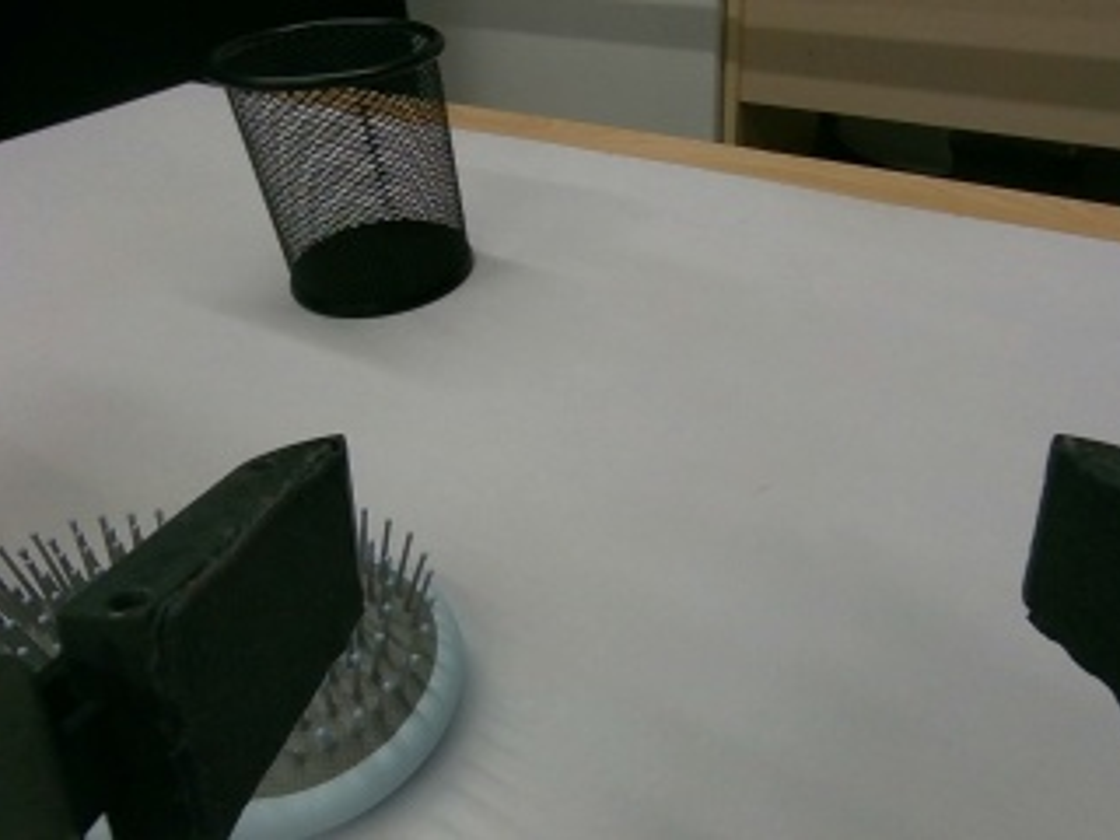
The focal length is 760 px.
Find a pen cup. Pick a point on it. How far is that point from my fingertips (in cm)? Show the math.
Where the fingertips would meet: pixel (684, 464), depth ≈ 11.2 cm
Pen cup: pixel (330, 82), depth ≈ 25.6 cm
Forward = object depth - fingertip depth = 25.6 - 11.2 = 14.4 cm
Right of the fingertips ≈ -10.8 cm
Down from the fingertips ≈ -12.1 cm
Straight-line distance = √(forward² + right² + down²) = √(14.4² + (-10.8)² + (-12.1)²) = 21.7 cm
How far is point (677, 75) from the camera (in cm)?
144.4
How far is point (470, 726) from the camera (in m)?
0.172
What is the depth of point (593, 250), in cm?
35.5
